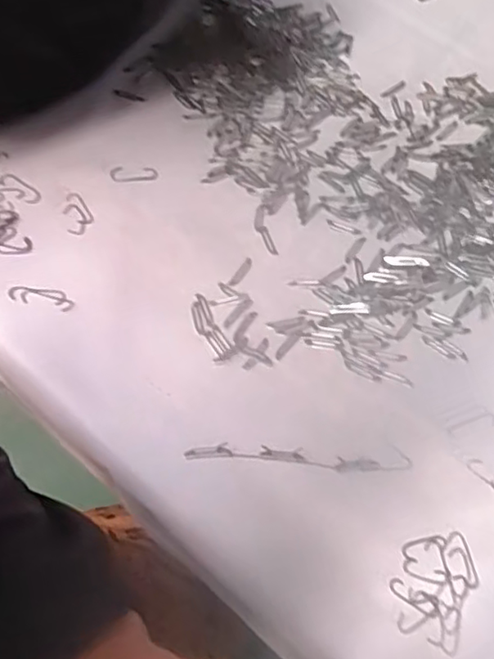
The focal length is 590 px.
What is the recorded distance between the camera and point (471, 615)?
402mm

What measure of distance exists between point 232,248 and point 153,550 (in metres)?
0.27

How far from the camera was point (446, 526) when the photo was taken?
427mm

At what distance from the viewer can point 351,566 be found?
422mm

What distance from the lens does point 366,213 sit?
0.55 m

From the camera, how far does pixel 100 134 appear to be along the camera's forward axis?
0.61 m

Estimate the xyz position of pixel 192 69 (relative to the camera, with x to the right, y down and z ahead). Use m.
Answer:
(-0.056, -0.279, 0.644)

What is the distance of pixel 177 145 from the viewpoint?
0.60m

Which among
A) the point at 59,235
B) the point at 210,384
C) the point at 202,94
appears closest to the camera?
the point at 210,384

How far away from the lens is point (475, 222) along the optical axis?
537 mm

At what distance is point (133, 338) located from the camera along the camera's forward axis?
512 mm

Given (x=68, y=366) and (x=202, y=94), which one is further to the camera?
(x=202, y=94)

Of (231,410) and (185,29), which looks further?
(185,29)

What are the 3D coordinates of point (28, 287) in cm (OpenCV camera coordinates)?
(-18.3, -3.6, 53.8)

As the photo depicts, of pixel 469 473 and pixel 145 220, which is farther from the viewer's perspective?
pixel 145 220

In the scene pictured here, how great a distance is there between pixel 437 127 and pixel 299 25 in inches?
7.98

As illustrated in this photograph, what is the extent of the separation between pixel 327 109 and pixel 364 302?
0.23 m

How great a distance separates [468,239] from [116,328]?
0.33 meters

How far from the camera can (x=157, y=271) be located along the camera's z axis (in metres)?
0.54

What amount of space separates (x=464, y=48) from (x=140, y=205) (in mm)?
396

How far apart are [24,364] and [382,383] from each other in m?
0.29

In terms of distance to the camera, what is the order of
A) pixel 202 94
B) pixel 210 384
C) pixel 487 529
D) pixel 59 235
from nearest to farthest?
1. pixel 487 529
2. pixel 210 384
3. pixel 59 235
4. pixel 202 94

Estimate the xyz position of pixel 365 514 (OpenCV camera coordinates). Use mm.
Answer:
(89, 138, 435)
